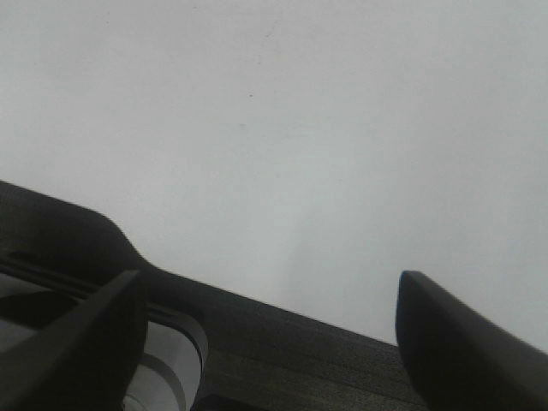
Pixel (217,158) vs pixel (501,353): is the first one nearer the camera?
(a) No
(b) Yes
(a)
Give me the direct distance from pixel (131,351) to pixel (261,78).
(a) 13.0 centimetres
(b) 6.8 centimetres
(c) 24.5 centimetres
(c)
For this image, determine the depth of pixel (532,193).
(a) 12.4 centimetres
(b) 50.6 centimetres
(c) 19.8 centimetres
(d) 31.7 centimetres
(d)
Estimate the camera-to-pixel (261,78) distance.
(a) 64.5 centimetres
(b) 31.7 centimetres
(b)
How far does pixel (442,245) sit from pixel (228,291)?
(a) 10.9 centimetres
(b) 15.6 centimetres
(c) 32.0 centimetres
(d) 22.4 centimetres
(b)
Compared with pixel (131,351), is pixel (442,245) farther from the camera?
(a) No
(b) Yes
(b)
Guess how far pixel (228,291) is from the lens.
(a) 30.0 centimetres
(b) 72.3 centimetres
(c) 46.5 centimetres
(a)
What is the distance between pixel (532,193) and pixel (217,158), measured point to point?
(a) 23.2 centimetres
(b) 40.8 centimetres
(a)
